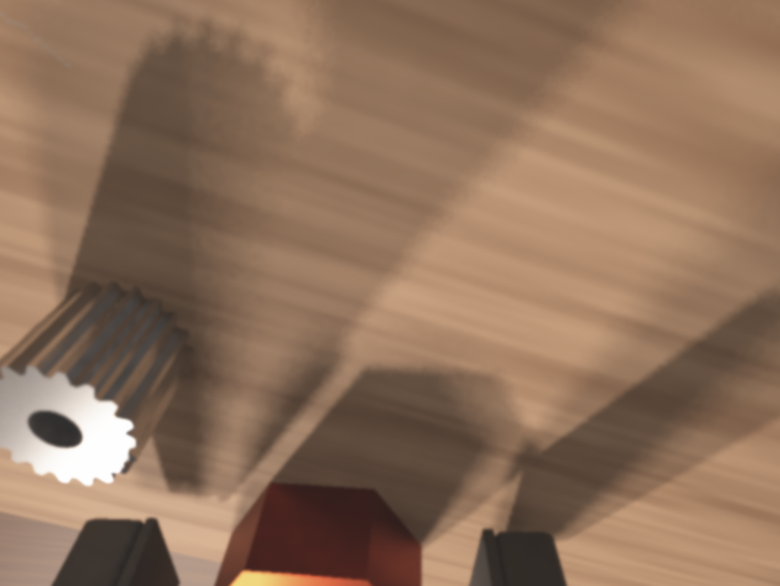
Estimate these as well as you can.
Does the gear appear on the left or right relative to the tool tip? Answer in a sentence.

Measured against the claw, the gear lies left.

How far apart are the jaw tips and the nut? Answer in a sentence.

The gap between the jaw tips and the nut is about 0.016 meters.

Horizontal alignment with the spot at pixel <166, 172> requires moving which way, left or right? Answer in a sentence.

To grasp the spot at pixel <166, 172>, the jaws have to slide left.

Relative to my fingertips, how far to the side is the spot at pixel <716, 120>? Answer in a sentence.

The left-right offset of the spot at pixel <716, 120> with respect to the end effector is 0.053 meters right.

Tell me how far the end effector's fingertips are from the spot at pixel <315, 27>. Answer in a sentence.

Measured at the fingertips, my distance to the spot at pixel <315, 27> is 0.096 meters.

